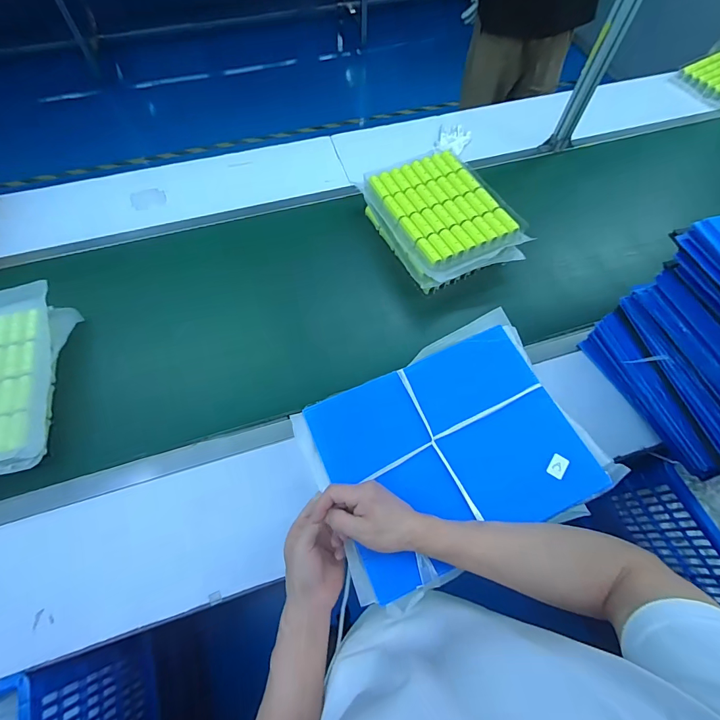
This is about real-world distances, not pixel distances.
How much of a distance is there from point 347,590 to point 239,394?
67.0 centimetres

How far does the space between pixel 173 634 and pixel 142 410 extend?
0.713 m

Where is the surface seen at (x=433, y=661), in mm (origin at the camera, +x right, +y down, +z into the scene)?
(68, 279, 349)

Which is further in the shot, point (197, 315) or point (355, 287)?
point (355, 287)

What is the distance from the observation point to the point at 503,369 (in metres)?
0.573

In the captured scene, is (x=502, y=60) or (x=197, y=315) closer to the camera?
(x=197, y=315)

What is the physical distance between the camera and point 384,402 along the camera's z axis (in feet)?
1.910

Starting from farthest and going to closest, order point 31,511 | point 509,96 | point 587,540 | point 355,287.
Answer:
1. point 509,96
2. point 355,287
3. point 31,511
4. point 587,540

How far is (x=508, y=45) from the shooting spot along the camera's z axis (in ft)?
4.879

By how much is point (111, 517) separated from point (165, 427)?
23.0 centimetres

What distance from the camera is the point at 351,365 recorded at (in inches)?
43.46

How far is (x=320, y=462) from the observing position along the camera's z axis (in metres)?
0.531

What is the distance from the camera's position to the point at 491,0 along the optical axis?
141.4cm

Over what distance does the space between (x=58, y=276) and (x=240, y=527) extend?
0.687 meters

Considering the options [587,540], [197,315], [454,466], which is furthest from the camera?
[197,315]

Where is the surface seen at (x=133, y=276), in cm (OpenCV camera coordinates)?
(-54.5, -20.0, 90.9)

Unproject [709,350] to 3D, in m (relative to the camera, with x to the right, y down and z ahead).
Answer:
(0.589, -0.016, 0.636)

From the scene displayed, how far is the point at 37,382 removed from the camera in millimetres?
781

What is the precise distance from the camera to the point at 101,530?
74.7 cm

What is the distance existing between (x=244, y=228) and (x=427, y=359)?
70.8 centimetres

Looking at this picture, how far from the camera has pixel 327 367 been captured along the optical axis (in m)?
1.105

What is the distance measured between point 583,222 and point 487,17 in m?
1.004

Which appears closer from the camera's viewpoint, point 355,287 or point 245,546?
point 245,546
